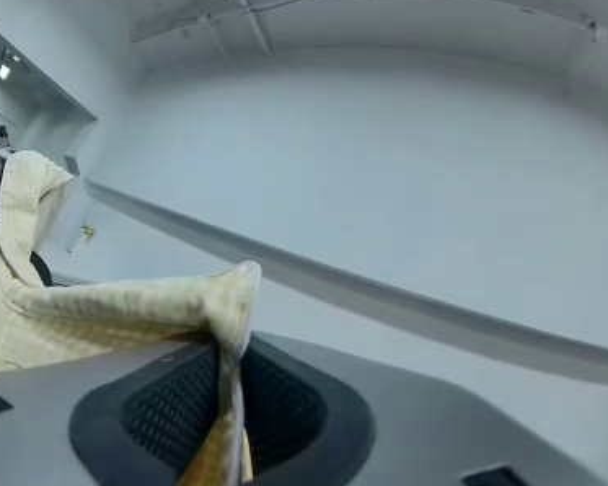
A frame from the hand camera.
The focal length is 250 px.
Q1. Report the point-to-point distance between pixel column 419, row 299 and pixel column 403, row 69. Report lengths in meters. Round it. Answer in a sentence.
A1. Pixel column 403, row 69 lies at a distance from pixel column 419, row 299 of about 1.3 m.

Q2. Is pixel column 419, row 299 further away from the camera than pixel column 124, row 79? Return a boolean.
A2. False

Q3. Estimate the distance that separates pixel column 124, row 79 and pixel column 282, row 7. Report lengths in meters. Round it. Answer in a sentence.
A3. The distance from pixel column 124, row 79 to pixel column 282, row 7 is 1.9 m.

